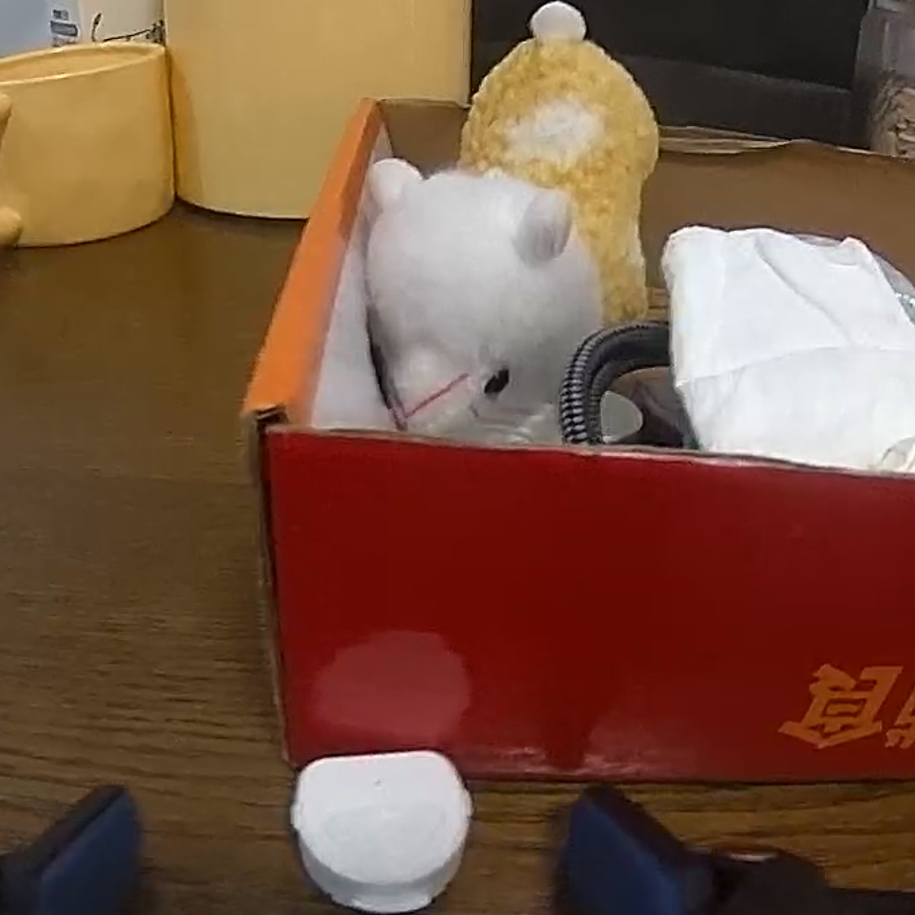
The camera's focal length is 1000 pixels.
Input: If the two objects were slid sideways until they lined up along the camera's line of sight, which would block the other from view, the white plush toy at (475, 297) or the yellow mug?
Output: the white plush toy
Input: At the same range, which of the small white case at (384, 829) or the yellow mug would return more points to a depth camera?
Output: the yellow mug
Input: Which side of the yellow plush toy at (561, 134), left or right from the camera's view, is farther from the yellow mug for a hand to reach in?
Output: right
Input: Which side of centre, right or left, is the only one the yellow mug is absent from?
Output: right
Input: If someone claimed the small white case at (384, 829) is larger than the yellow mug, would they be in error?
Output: yes
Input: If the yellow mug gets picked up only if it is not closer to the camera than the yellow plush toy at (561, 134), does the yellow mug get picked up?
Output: yes
